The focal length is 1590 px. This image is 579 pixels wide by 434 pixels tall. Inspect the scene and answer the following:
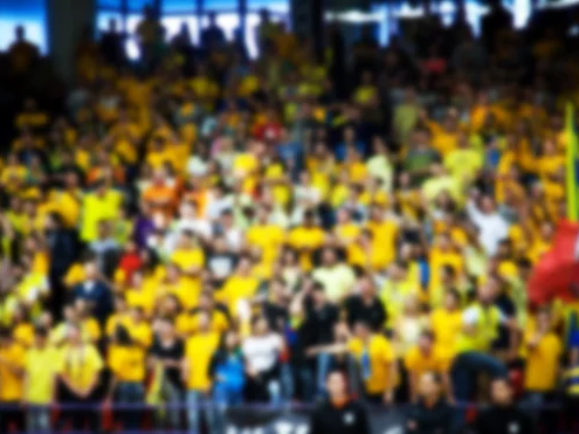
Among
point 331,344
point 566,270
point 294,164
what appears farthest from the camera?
point 294,164

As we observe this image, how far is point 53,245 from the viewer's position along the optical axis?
2024 centimetres

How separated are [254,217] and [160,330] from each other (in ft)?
9.21

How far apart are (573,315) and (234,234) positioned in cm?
674

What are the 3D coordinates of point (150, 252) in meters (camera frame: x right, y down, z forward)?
(-1.74, 0.44, 19.78)

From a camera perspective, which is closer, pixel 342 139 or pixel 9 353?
pixel 9 353

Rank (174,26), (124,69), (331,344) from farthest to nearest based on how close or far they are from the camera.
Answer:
1. (174,26)
2. (124,69)
3. (331,344)

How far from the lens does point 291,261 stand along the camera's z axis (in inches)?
741

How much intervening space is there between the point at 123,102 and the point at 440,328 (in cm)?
830

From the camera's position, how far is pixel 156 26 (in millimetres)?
26401

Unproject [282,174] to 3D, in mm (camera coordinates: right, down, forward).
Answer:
(-93, -555, 20906)

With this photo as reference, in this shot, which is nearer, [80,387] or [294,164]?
[80,387]

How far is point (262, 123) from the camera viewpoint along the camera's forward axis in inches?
889

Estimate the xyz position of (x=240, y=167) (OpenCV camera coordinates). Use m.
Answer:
(-0.65, -0.65, 21.14)

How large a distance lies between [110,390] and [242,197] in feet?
12.2

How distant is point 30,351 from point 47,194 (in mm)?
4130

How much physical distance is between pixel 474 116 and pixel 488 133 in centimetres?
44

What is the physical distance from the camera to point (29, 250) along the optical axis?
65.7 feet

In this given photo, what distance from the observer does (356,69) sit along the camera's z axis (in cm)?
2456

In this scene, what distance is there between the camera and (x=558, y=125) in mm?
21021

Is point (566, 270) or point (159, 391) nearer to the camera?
point (566, 270)

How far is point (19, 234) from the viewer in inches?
817

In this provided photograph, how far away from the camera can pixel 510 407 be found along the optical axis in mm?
15264
